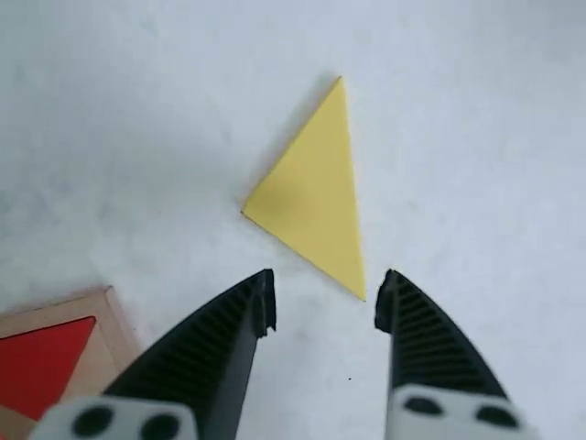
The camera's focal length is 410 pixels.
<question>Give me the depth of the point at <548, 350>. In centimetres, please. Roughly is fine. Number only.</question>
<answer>20</answer>
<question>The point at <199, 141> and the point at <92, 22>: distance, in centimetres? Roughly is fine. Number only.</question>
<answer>6</answer>
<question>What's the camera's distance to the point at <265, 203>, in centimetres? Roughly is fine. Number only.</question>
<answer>18</answer>
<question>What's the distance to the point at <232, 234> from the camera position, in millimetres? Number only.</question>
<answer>188</answer>
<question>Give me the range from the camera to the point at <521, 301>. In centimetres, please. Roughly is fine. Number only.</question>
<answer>19</answer>
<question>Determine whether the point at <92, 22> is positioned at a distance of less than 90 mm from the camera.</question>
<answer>No</answer>
